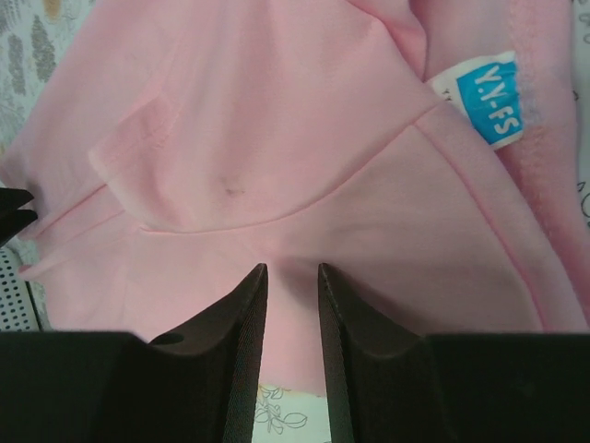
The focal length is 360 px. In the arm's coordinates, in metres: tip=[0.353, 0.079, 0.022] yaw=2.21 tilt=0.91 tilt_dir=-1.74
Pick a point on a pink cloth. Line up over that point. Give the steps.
Pink cloth: at (206, 138)
Where the gripper would land: (314, 262)
Offset right in the image ≈ -0.060 m
Offset up in the image ≈ 0.052 m
Image right, in the arm's axes = (cos(yaw), sin(yaw)) = (cos(2.21), sin(2.21)) = (-0.597, 0.803)
Image up, in the arm's axes = (-sin(yaw), cos(yaw)) = (-0.803, -0.597)
Move = offset right * image right + offset up * image up = -0.060 * (-0.597, 0.803) + 0.052 * (-0.803, -0.597) = (-0.006, -0.079) m
Goal = tip + move = (0.353, 0.079) + (-0.006, -0.079) = (0.347, 0.000) m
Distance to move = sqrt((-0.006)^2 + (-0.079)^2) = 0.079 m
Lined up to begin with (within 0.02 m)? 0.079 >= 0.02, so no
